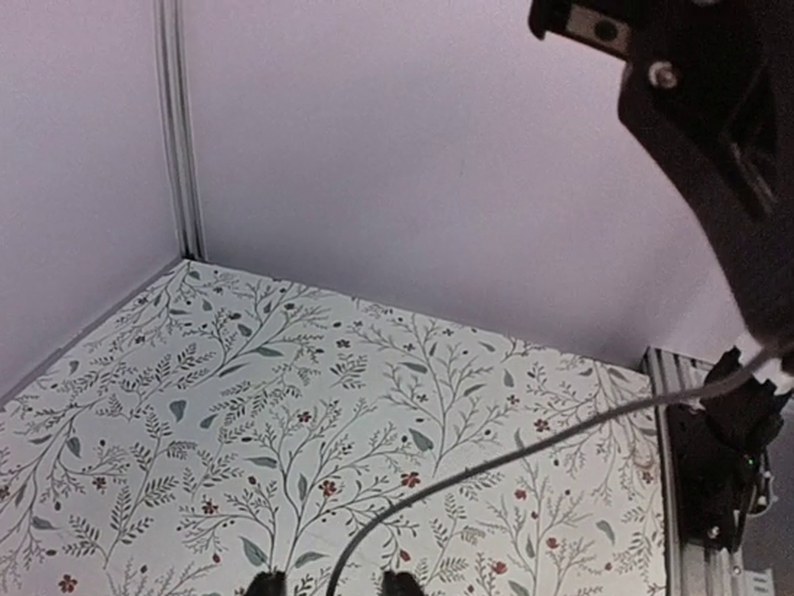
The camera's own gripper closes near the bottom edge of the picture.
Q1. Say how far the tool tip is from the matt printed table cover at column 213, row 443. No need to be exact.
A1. roughly 0.39m

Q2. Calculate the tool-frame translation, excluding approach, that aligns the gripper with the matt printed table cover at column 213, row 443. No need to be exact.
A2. left by 0.12m and down by 0.20m

